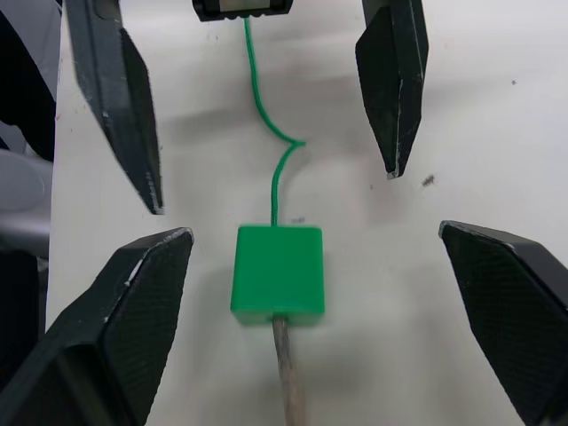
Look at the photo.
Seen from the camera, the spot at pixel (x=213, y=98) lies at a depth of 18 cm.
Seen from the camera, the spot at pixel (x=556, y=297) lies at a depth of 6 cm.
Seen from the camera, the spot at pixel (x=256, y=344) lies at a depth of 12 cm.
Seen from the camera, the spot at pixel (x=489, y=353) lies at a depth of 8 cm.
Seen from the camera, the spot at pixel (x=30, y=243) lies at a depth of 32 cm.
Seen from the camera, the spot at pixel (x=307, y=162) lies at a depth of 16 cm.
